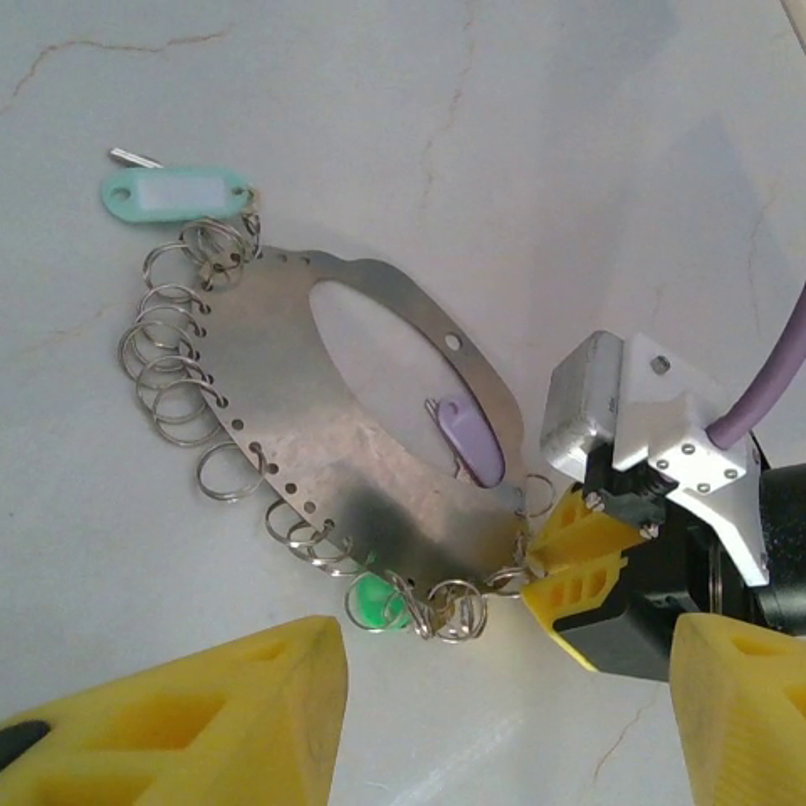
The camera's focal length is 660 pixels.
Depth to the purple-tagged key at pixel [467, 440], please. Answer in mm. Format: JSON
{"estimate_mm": 293}
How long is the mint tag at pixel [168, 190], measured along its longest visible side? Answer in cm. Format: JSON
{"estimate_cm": 5.3}
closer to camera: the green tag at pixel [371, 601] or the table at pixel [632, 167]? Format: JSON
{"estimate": "green tag"}
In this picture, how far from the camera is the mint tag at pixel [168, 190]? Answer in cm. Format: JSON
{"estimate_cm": 24.6}
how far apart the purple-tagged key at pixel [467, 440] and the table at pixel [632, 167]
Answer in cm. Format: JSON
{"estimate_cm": 24.7}
